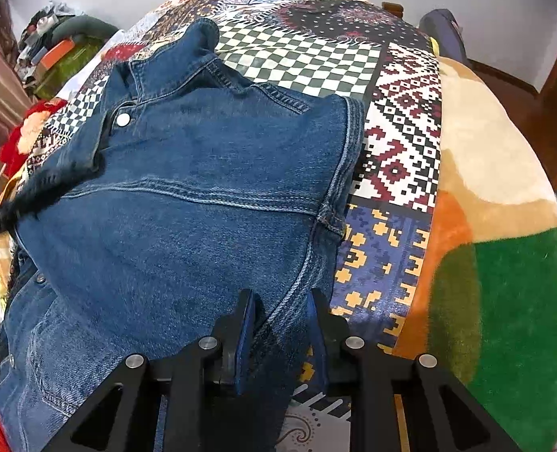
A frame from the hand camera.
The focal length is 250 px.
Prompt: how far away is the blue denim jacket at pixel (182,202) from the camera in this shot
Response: Around 14.5 cm.

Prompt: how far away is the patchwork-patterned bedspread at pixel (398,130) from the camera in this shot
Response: Around 17.4 cm.

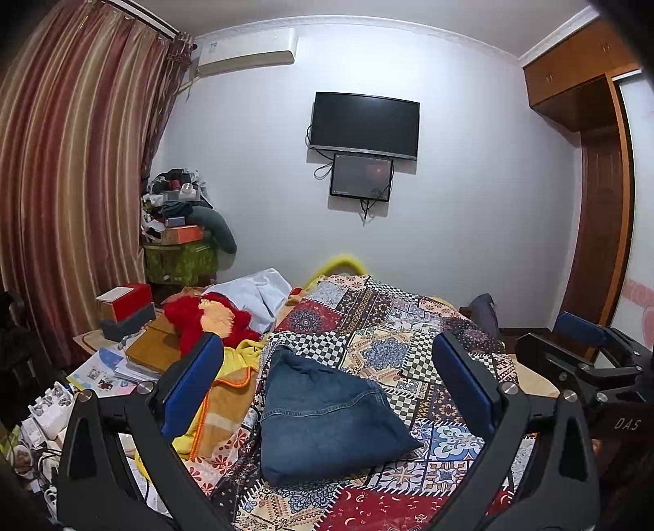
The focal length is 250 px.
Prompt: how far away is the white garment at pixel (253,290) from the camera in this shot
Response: Around 111.0 cm.

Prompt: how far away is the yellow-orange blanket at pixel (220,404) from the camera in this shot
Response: Around 39.5 cm.

